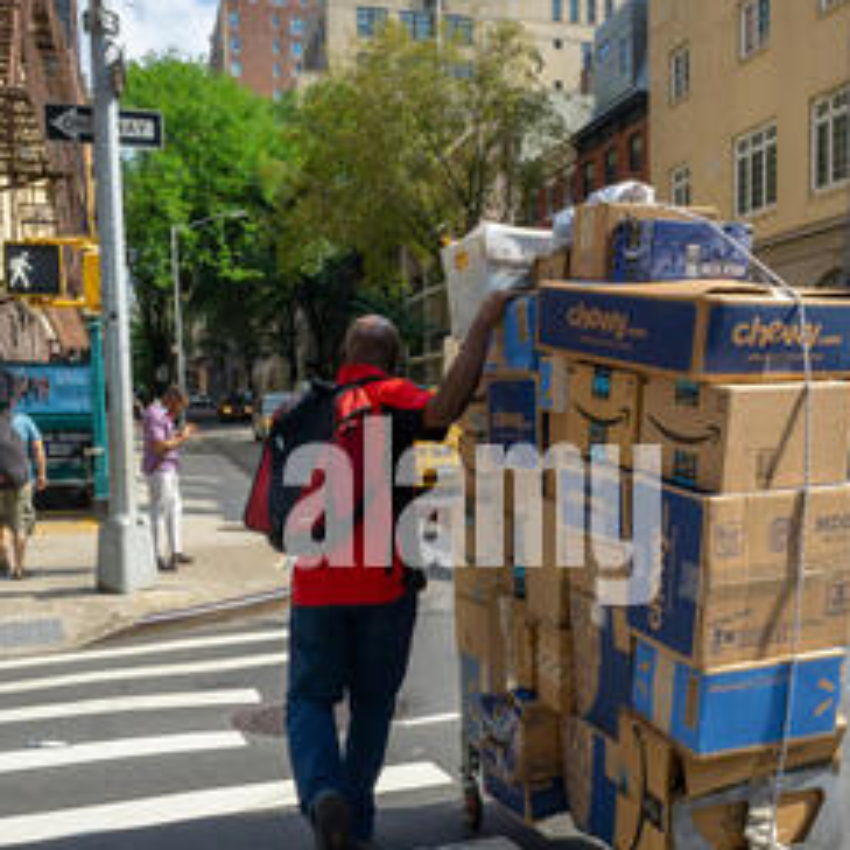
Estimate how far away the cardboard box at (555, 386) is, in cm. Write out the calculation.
Endpoints: (555, 352), (553, 412)
True span ≈ 20.6 cm
Apparent span = √((555 − 553)² + (412 − 352)²) = 60 px
Focal length ≈ 1140 px
Depth = focal length × true span ÷ apparent span = 1140 × 20.6 ÷ 60 = 391.4 cm
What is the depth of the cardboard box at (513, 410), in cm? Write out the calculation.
Endpoints: (509, 373), (509, 445)
True span ≈ 26.9 cm
Apparent span = 445 − 373 = 72 px
Depth = focal length × true span ÷ apparent span = 1140 × 26.9 ÷ 72 = 425.9 cm
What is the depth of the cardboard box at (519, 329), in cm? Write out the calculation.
Endpoints: (519, 297), (520, 373)
True span ≈ 27.7 cm
Apparent span = √((520 − 519)² + (373 − 297)²) = 76 px
Depth = focal length × true span ÷ apparent span = 1140 × 27.7 ÷ 76 = 415.5 cm
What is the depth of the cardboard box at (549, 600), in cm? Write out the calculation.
Endpoints: (549, 567), (549, 625)
True span ≈ 20.6 cm
Apparent span = 625 − 567 = 58 px
Depth = focal length × true span ÷ apparent span = 1140 × 20.6 ÷ 58 = 404.9 cm
